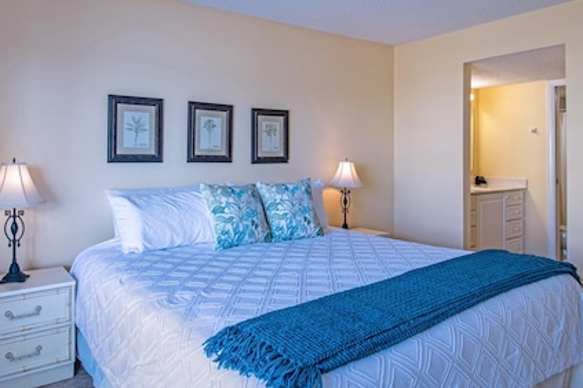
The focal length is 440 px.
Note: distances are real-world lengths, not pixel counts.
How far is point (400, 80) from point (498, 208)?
1.94 metres

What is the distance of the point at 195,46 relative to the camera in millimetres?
3202

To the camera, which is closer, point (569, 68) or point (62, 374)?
point (62, 374)

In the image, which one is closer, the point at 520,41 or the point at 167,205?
the point at 167,205

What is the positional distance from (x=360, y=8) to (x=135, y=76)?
1784 millimetres

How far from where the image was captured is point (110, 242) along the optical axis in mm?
2629

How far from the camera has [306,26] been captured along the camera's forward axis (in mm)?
3848

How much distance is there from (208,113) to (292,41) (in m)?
1.09

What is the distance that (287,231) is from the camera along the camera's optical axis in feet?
9.74

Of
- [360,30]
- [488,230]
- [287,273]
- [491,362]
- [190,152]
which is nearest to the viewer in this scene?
[491,362]

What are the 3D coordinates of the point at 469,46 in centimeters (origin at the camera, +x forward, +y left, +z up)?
(408, -155, 131)

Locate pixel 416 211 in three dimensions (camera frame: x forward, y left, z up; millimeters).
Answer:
(4557, -1235, -173)

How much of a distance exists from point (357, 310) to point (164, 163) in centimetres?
202

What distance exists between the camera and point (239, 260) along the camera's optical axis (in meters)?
2.33

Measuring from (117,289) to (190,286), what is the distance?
0.37 metres

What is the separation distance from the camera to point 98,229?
2.79 meters

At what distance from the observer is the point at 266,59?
3.64m

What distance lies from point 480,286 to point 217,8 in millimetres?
2655

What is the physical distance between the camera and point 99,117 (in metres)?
2.78

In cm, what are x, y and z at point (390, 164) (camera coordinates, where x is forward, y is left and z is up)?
(470, -101, 31)

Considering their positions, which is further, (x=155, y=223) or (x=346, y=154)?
(x=346, y=154)

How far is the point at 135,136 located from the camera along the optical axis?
9.59 ft

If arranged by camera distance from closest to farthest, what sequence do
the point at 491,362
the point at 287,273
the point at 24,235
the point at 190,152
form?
1. the point at 491,362
2. the point at 287,273
3. the point at 24,235
4. the point at 190,152
